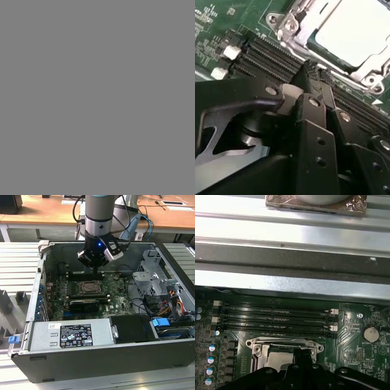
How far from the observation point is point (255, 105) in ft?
0.331

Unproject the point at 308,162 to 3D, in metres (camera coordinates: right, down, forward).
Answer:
(0.004, 0.018, 0.079)

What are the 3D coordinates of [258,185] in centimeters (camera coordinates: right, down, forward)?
(-0.9, 2.3, 7.3)

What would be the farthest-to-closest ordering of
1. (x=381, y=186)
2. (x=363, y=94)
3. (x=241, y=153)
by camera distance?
1. (x=363, y=94)
2. (x=241, y=153)
3. (x=381, y=186)

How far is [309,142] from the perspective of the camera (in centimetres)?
8.9

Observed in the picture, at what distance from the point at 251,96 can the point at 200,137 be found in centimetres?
3.0

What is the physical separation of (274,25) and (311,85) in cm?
7.3

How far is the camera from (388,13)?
176 millimetres

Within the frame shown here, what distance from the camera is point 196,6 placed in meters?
0.190

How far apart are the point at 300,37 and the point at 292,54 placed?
0.015 meters

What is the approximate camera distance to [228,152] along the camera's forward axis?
0.335 ft

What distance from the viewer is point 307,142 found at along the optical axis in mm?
88

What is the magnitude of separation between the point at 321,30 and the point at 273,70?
0.156ft

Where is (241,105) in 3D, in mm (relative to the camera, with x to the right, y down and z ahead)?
(-17, 3, 96)

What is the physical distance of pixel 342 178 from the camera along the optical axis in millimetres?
92

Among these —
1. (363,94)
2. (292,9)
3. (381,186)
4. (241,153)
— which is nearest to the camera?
(381,186)

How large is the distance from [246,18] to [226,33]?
18mm

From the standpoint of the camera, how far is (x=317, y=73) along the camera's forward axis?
154 mm

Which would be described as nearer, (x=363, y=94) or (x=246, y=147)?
(x=246, y=147)

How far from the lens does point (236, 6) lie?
0.618ft

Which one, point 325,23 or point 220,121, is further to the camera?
point 325,23

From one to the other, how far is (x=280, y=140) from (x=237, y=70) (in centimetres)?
11.1

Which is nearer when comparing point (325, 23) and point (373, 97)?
point (325, 23)
